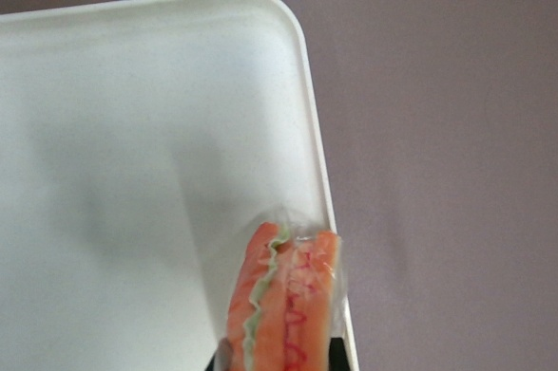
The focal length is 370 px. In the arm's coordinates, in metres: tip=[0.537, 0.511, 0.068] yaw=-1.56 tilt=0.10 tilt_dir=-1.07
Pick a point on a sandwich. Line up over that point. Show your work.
Sandwich: pixel (282, 318)
Going straight down, the gripper lands at: (285, 353)
Gap right in the image ≈ -0.001 m
Gap up in the image ≈ 0.021 m
Image right, in the arm's axes = (cos(yaw), sin(yaw)) = (cos(-1.56), sin(-1.56)) = (0.011, -1.000)
Image up, in the arm's axes = (-sin(yaw), cos(yaw)) = (1.000, 0.011)
Move = gap right · image right + gap up · image up = -0.001 · (0.011, -1.000) + 0.021 · (1.000, 0.011) = (0.021, 0.001) m
New position = tip + move = (0.537, 0.511) + (0.021, 0.001) = (0.558, 0.512) m
Length of the move = √(0.021² + 0.001²) = 0.021 m
Lined up before moving (within 0.02 m)? 0.021 ≥ 0.02, so no
